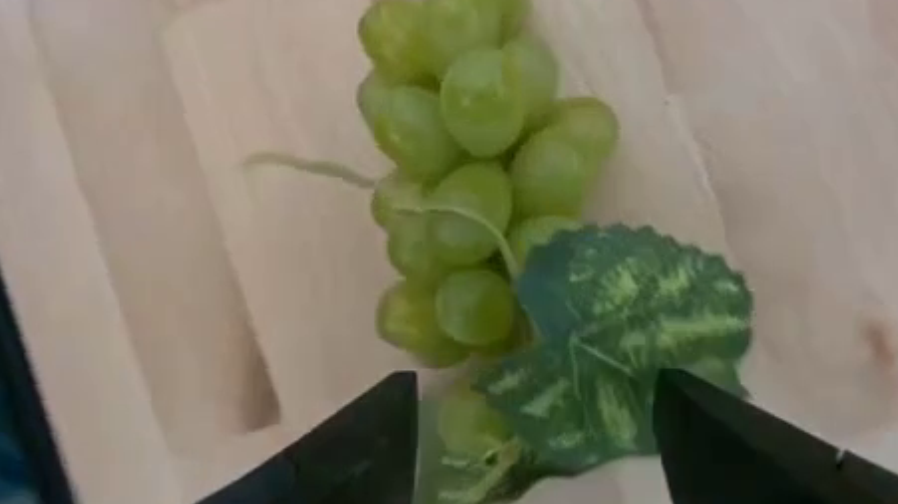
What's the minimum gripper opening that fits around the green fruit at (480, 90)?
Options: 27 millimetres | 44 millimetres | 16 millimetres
16 millimetres

